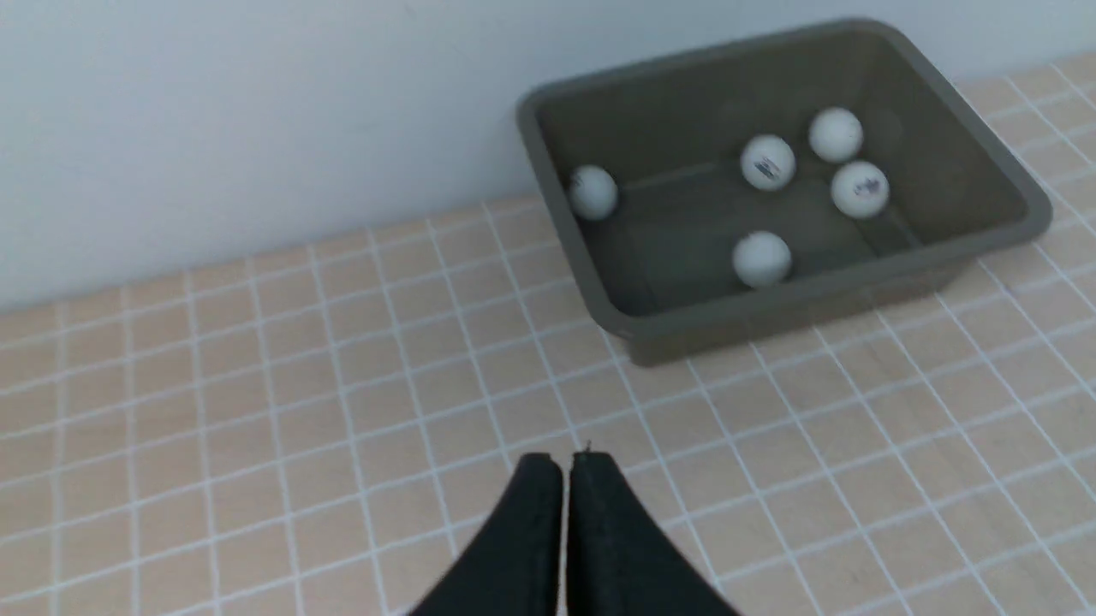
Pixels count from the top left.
<question>Of the two upright gridlines in a rule-of-thirds overlay, which one, right or left, is more distant from the balls at pixel (761, 257)?</question>
<answer>left</answer>
<question>Sharing only one half of the picture, left or right, which half would mostly show the balls at pixel (761, 257)?</question>
<answer>right</answer>
